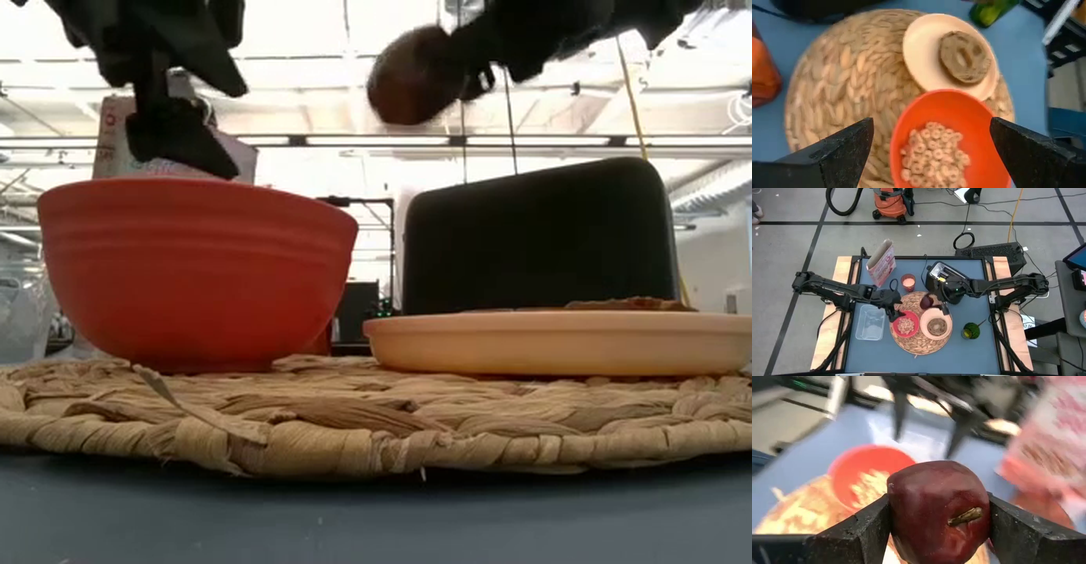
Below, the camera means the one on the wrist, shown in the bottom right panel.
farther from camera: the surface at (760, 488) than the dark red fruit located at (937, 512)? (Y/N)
Y
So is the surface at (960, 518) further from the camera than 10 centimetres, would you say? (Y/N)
N
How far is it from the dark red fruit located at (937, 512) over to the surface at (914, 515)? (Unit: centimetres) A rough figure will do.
Approximately 1 centimetre.
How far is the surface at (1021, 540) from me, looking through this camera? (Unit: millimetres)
Around 67 millimetres.
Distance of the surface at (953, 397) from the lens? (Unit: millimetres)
Roughly 217 millimetres from the viewpoint.
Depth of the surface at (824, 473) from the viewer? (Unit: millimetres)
Roughly 357 millimetres from the viewpoint.
